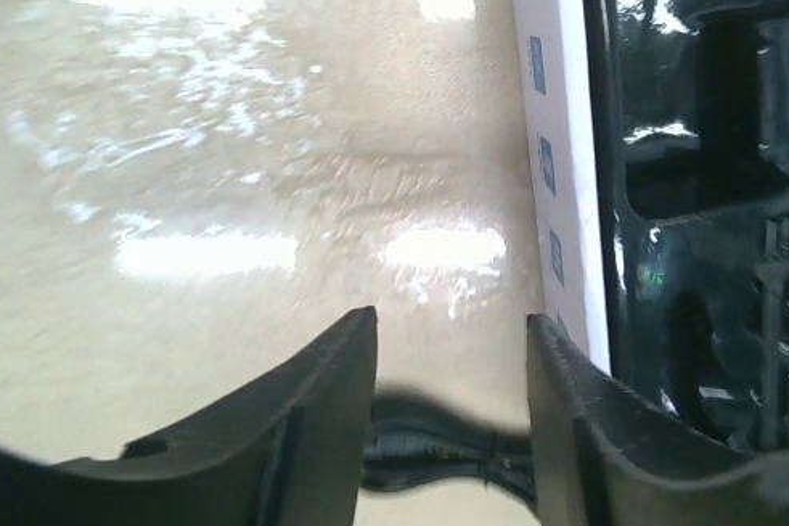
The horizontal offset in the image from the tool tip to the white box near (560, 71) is 27 mm right.
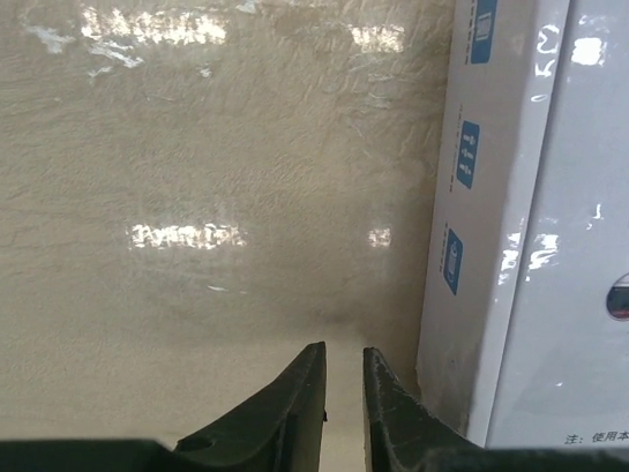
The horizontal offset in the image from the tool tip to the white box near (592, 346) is 63 mm right.
